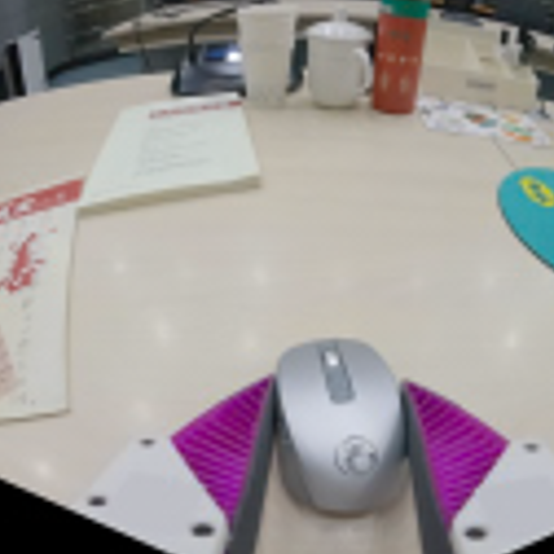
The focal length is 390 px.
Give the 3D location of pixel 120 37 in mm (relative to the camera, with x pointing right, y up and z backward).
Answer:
(-792, 1082, -1441)

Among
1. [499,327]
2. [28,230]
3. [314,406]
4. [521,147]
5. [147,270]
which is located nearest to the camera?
[314,406]

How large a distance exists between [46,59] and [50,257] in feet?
16.630

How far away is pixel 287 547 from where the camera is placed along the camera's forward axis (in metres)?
0.149

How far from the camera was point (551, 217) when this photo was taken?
30.5 cm

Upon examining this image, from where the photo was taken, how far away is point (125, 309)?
0.837ft

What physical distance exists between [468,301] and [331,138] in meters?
0.264

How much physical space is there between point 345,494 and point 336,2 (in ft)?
7.231

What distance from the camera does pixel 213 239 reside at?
11.97 inches

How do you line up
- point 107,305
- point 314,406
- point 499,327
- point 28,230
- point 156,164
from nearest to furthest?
point 314,406 → point 499,327 → point 107,305 → point 28,230 → point 156,164

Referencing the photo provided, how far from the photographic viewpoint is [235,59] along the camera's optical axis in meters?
0.568

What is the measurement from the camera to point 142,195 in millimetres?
338

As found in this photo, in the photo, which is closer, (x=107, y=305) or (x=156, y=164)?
(x=107, y=305)

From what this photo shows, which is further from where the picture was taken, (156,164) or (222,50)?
(222,50)

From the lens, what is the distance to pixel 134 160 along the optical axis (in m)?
0.386

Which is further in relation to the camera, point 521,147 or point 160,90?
point 160,90

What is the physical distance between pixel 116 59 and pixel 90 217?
4710 millimetres

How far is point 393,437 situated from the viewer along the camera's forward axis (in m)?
0.142

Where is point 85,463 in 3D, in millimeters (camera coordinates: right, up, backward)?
(-112, -106, -176)

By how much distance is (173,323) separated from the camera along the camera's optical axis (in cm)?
24.7

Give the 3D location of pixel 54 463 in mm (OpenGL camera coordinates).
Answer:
(-134, -111, -173)

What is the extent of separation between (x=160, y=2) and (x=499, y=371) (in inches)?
203.26

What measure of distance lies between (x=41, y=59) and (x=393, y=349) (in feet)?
15.028
